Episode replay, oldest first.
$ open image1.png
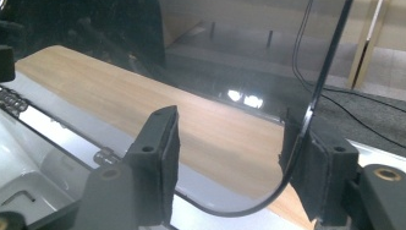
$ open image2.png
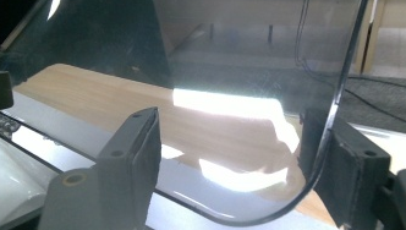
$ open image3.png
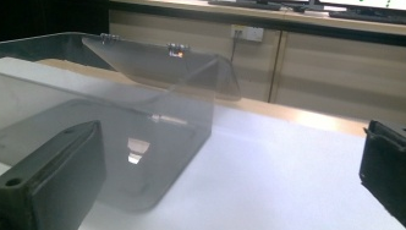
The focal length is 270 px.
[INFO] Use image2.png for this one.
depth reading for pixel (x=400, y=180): 64mm
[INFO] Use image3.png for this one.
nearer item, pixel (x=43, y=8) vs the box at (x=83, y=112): The box at (x=83, y=112)
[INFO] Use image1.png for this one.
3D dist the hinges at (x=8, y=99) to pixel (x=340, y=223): 189mm
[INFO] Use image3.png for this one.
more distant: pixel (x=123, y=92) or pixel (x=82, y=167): Pixel (x=123, y=92)
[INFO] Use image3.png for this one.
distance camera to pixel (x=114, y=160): 199mm
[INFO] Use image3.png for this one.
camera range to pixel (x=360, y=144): 330mm
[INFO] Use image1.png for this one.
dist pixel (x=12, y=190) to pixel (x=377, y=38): 1280mm
